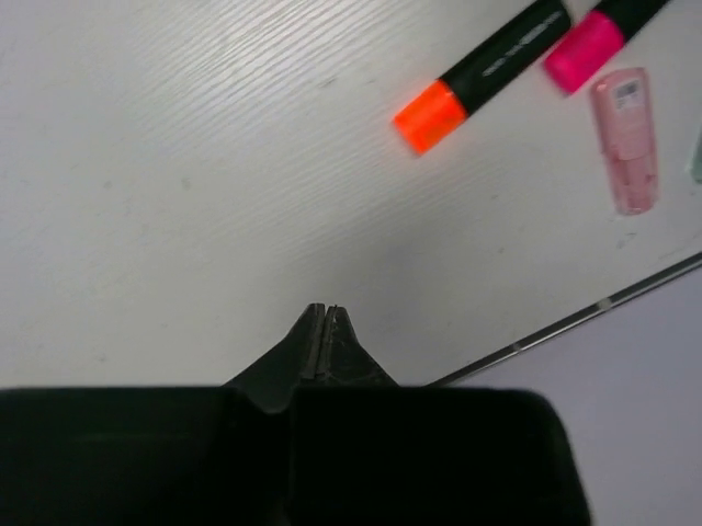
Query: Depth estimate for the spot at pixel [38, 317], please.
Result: about 288 millimeters
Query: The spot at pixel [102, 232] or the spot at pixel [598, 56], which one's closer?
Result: the spot at pixel [598, 56]
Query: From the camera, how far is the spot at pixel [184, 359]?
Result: about 300 millimeters
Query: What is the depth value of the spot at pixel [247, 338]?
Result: about 295 millimeters
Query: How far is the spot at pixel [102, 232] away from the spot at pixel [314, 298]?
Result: about 140 millimeters
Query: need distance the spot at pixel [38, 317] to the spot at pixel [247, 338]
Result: about 141 millimeters
